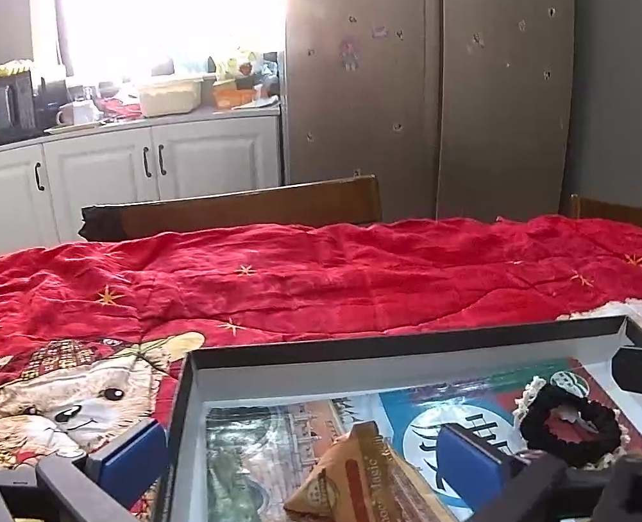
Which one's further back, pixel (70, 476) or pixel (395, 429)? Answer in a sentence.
Between pixel (70, 476) and pixel (395, 429), the more distant from the lens is pixel (395, 429).
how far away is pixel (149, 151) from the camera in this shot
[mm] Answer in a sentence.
The camera is separated from pixel (149, 151) by 1643mm.
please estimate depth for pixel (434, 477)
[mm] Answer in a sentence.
The photo places pixel (434, 477) at a depth of 227mm.
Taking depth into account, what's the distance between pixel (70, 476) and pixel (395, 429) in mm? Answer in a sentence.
The distance separating pixel (70, 476) and pixel (395, 429) is roughly 210mm.
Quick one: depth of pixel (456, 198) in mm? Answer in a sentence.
The photo places pixel (456, 198) at a depth of 1433mm.
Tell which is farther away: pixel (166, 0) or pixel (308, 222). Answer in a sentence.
In this photo, of pixel (166, 0) and pixel (308, 222), the more distant one is pixel (166, 0).
